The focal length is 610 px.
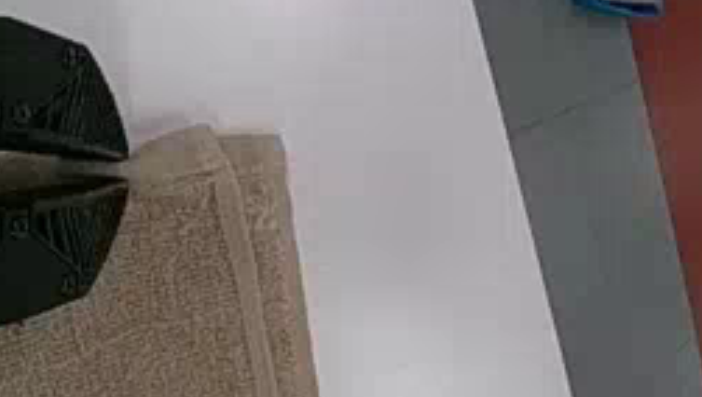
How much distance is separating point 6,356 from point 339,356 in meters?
0.13

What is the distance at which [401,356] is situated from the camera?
28.2cm

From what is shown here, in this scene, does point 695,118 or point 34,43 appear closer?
point 34,43

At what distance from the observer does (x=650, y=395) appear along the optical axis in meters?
1.85

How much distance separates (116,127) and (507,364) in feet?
0.76

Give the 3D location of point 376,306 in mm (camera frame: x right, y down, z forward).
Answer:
(11, 48, 274)

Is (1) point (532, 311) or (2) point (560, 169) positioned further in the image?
(2) point (560, 169)

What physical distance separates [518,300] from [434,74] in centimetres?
12.8

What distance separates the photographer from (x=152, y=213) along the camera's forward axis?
8.34 inches

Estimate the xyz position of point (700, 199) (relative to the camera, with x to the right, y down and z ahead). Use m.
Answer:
(1.154, 0.003, 2.034)

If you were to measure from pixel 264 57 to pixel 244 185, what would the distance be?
5.5 cm

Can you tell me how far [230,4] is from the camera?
236 millimetres

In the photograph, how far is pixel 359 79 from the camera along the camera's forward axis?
27.0 cm

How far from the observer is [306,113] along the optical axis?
0.26m

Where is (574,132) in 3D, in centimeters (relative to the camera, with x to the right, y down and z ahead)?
(60.6, -18.0, 165.7)

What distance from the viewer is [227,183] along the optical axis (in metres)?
0.22

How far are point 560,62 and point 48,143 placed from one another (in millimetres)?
1639

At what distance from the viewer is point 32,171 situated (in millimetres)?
194

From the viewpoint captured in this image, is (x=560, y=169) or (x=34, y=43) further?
(x=560, y=169)

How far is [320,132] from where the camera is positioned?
0.849 ft

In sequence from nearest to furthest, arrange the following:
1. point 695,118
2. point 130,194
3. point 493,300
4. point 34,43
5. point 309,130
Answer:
point 34,43, point 130,194, point 309,130, point 493,300, point 695,118

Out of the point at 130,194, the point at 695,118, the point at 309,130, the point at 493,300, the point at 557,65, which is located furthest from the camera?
the point at 695,118

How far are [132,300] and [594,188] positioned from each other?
5.501ft
